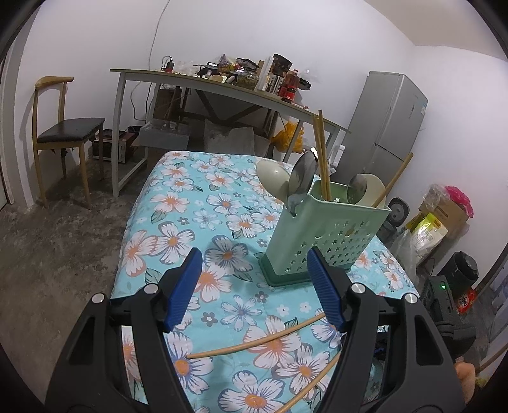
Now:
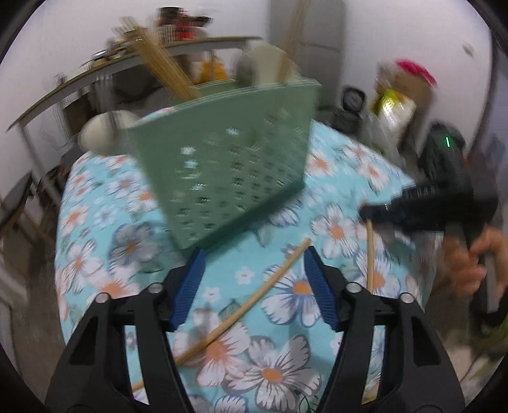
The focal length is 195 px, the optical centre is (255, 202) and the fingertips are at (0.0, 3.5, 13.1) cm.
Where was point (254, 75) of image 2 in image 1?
[363, 192]
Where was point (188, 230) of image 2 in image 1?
[289, 265]
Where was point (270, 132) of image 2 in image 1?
[357, 231]
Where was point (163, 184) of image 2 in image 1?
[303, 235]
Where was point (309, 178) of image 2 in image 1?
[353, 265]
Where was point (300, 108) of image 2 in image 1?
[375, 223]
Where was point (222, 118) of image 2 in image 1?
[347, 215]
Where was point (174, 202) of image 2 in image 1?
[300, 247]
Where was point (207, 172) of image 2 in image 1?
[323, 239]
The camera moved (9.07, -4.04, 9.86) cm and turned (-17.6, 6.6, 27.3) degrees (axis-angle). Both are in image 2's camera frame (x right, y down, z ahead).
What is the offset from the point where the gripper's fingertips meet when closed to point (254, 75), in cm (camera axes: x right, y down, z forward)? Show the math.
Same point in image 1: (363, 192)
Lens distortion: too large to triangulate
Depth by eye ≈ 15.3 cm
Right of the camera ≈ -0.1 cm
Down from the camera ≈ -11.7 cm
From the fingertips = (right, down, depth) - fingertips = (-0.1, -11.7, 15.3) - (0.0, 3.5, 13.1) = (-0.1, -15.2, 2.2) cm
Would the fingertips close on that exact spot? no
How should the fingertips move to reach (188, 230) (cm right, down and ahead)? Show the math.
Same point in image 1: (289, 265)
Lens distortion: too large to triangulate
Depth by eye ≈ 16.1 cm
Right of the camera ≈ -5.8 cm
Down from the camera ≈ 2.5 cm
From the fingertips = (right, down, depth) - fingertips = (-5.8, 2.5, 16.1) - (0.0, 3.5, 13.1) = (-5.8, -1.0, 3.0) cm
Would the fingertips close on that exact spot? no
